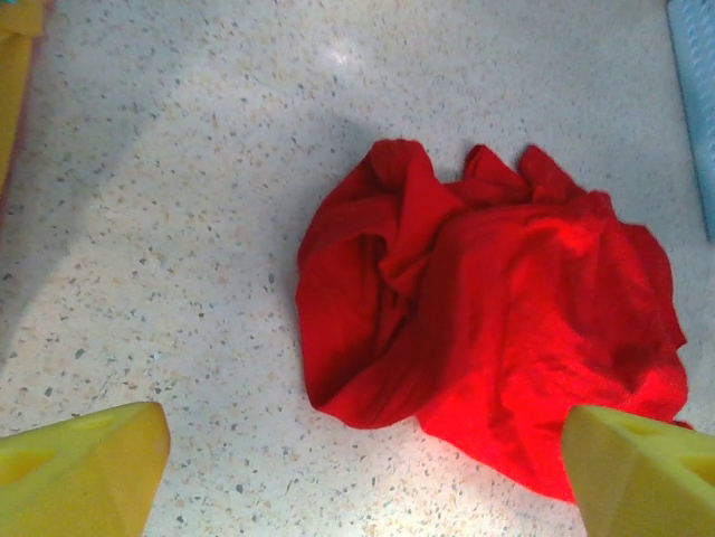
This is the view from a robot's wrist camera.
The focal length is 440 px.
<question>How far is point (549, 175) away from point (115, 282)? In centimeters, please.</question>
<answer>31</answer>
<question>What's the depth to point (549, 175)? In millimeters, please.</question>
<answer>339</answer>
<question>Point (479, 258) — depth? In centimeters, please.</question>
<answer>24</answer>
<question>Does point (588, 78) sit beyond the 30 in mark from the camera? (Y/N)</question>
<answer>N</answer>
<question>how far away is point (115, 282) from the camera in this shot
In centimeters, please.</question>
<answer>20</answer>
